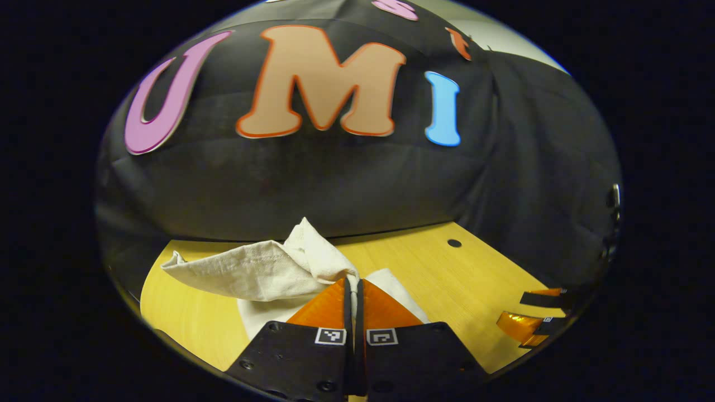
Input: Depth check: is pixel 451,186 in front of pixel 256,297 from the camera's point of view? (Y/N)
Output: N.
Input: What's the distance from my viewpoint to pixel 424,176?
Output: 468 millimeters.
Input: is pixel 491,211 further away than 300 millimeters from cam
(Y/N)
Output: Y.
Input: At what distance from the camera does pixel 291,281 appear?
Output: 149 millimeters.
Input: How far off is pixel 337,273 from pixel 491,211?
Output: 732 millimeters.
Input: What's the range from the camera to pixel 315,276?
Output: 145 millimeters.
